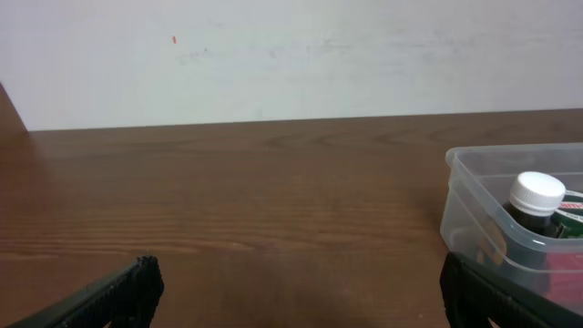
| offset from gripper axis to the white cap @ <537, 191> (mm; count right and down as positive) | [173, 37] |
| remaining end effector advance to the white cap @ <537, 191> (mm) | 108 |
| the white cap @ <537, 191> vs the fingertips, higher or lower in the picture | higher |
